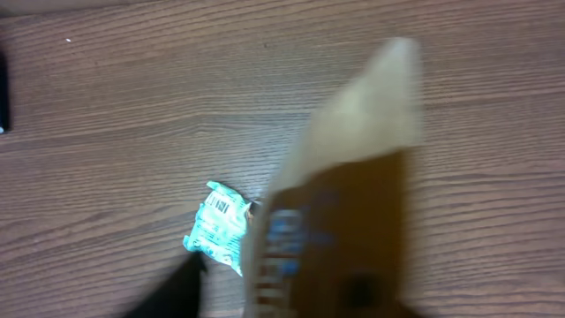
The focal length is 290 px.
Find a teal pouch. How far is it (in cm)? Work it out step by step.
Location: (221, 224)
Opposite edges: (212, 258), (239, 194)
Apparent span = sqrt((239 - 212)^2 + (258 - 194)^2) = 69 px
Actual span ≈ 7.3 cm
Depth = focal length * actual span / apparent span = 290 * 7.3 / 69 = 30.7 cm
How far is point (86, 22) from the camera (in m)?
0.35
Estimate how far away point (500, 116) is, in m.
0.33
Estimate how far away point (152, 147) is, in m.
0.34
